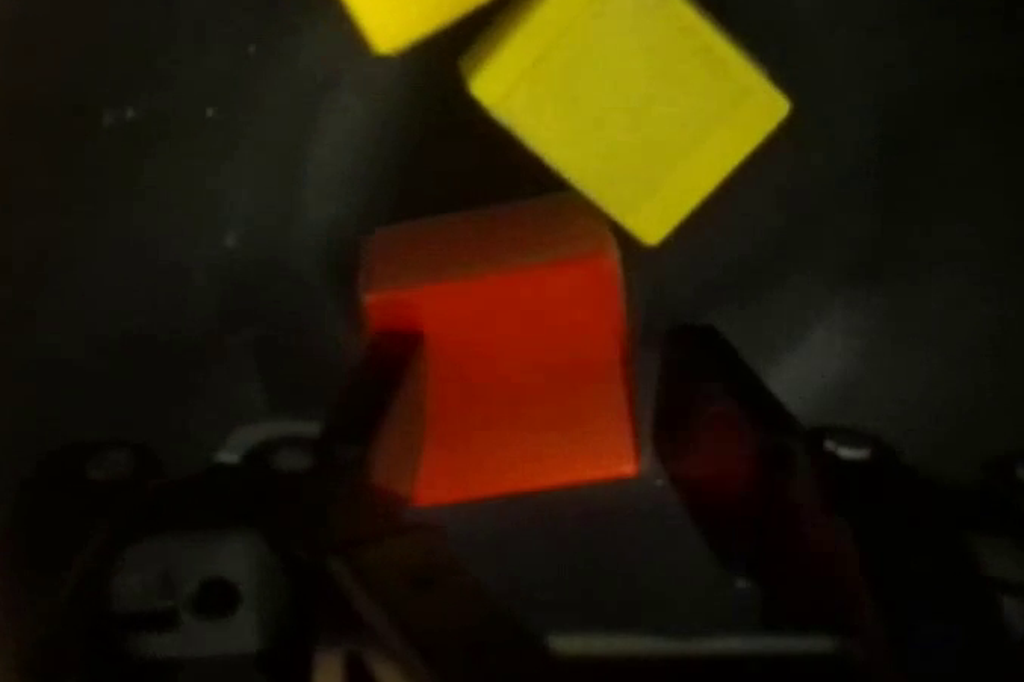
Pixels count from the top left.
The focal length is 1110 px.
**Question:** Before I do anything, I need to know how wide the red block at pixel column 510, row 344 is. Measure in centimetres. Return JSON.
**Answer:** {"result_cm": 2.9}

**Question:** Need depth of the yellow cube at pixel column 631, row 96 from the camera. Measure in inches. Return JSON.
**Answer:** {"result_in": 5.7}

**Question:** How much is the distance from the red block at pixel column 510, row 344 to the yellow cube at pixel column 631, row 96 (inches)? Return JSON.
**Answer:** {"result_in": 1.4}

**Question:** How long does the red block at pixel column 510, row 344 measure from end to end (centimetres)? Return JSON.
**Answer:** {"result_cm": 4.1}

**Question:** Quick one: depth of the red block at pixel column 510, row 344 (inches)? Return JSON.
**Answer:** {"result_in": 6.0}

